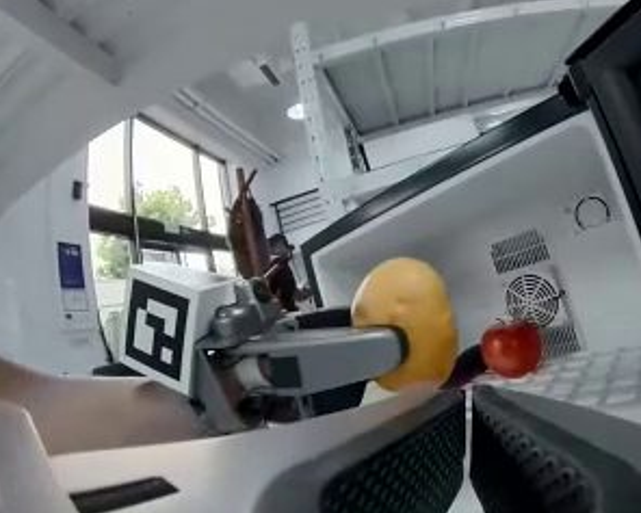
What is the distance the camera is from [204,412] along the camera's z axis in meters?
0.210

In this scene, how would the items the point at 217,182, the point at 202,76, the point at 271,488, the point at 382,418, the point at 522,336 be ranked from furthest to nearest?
1. the point at 217,182
2. the point at 202,76
3. the point at 522,336
4. the point at 382,418
5. the point at 271,488

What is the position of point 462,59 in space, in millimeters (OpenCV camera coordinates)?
(433, -686, 937)

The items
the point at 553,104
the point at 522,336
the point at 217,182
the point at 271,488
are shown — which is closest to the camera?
the point at 271,488

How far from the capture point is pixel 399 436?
7.3 centimetres

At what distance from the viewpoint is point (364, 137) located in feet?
4.707

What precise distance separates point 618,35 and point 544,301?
367 mm

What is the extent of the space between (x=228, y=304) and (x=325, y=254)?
0.197m

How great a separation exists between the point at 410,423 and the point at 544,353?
0.406 m

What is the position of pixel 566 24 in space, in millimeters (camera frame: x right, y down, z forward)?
(734, -792, 713)

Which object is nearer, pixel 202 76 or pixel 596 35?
pixel 596 35

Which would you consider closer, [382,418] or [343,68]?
[382,418]

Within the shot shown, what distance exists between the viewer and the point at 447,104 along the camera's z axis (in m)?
1.238

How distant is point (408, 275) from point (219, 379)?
130 mm

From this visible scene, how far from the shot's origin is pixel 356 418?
0.085 meters

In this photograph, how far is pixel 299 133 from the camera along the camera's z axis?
6586mm

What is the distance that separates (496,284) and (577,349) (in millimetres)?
151

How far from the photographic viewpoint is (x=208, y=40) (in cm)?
174.9

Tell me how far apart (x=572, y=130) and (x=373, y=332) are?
192 millimetres

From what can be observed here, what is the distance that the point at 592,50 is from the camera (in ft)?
0.352

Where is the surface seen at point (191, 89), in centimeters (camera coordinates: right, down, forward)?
(-205.8, -235.9, 485.1)

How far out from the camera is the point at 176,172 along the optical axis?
18.483ft

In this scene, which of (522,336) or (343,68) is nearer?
(522,336)
